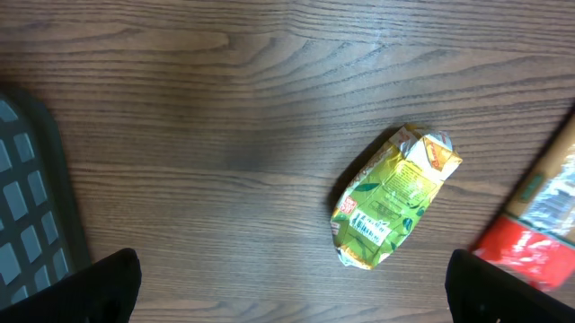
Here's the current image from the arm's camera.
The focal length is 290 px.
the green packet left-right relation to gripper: Right
